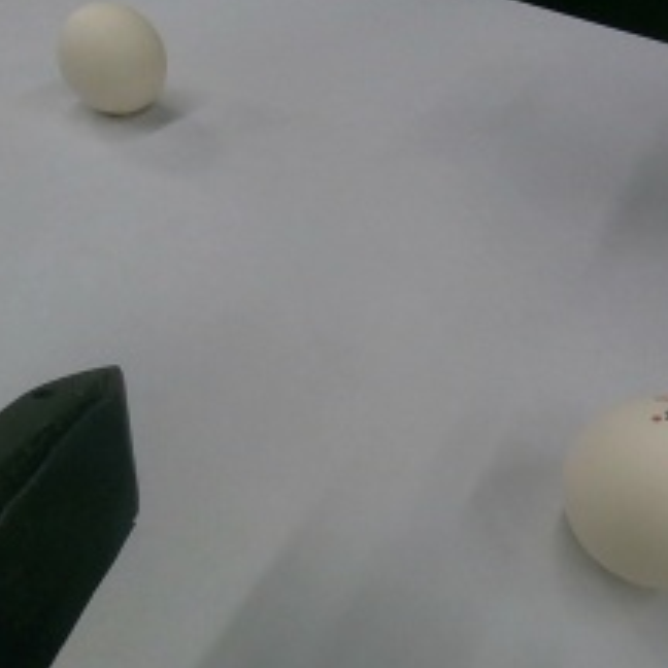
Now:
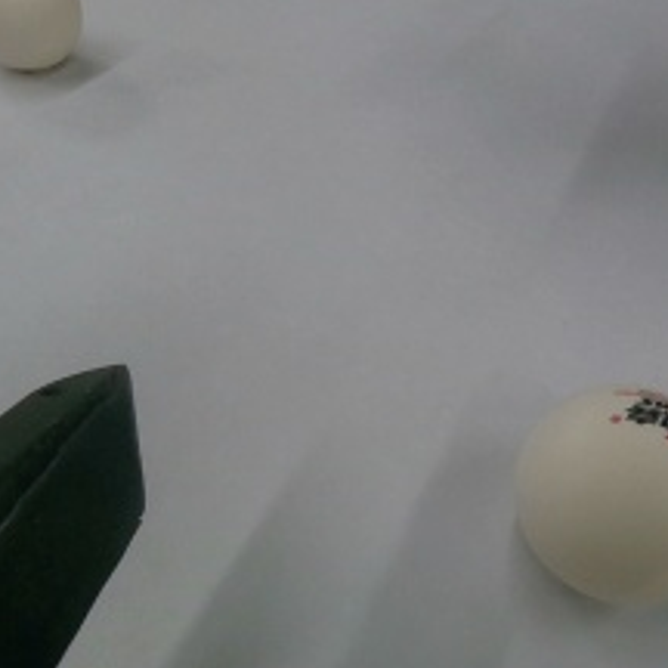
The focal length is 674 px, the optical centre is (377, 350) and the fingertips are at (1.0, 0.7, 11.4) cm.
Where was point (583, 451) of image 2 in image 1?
[629, 446]
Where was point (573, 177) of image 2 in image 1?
[605, 227]
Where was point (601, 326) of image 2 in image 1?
[634, 355]
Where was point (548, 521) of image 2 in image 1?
[594, 510]
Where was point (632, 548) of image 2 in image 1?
out of view
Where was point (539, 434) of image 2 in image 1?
[586, 436]
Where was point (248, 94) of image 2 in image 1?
[311, 142]
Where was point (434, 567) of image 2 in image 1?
[483, 558]
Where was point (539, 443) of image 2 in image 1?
[587, 443]
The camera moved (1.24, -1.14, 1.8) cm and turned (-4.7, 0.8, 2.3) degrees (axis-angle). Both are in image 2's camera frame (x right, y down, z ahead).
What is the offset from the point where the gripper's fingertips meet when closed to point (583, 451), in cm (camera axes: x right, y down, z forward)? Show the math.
Match in image 1: (629, 446)
Lens distortion: small
Without the rotation = (629, 446) rotated by (4.7, -0.8, -2.3) degrees = (619, 380)
Parallax in y = 380 − 451 = -71 px
Pixels from centre = 380 − 350 = 30 px
Depth = (focal length × move down − pixels from centre × move ahead) / parallax = (674 × (-1.14) − 30 × 1.8) / (-71) = (-768.36 − 54) / (-71) = -822.36 / (-71) = 11.6 cm
Right of the camera = (x − centre x) × depth / focal length = (583 − 377) × 11.6 / 674 = 3.5 cm
Down from the camera = (y − centre y) × depth / focal length = (451 − 350) × 11.6 / 674 = 1.7 cm
From the fingertips = (right, down, depth) − fingertips = (3.5, 1.7, 11.6) − (1.0, 0.7, 11.4) = (2.5, 1.0, 0.2) cm
Between the fingers? maybe
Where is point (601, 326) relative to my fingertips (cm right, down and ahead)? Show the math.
Match in image 1: (634, 355)
Lens distortion: small
Without the rotation = (634, 355) rotated by (4.7, -0.8, -2.3) degrees = (623, 290)
Parallax in y = 290 − 326 = -36 px
Pixels from centre = 290 − 350 = -60 px
Depth = (focal length × move down − pixels from centre × move ahead) / parallax = (674 × (-1.14) − (-60) × 1.8) / (-36) = (-768.36 − (-108)) / (-36) = -660.36 / (-36) = 18.3 cm
Right of the camera = (x − centre x) × depth / focal length = (601 − 377) × 18.3 / 674 = 6.1 cm
Down from the camera = (y − centre y) × depth / focal length = (326 − 350) × 18.3 / 674 = -0.7 cm
From the fingertips = (right, down, depth) − fingertips = (6.1, -0.7, 18.3) − (1.0, 0.7, 11.4) = (5.1, -1.4, 6.9) cm
Between the fingers? no
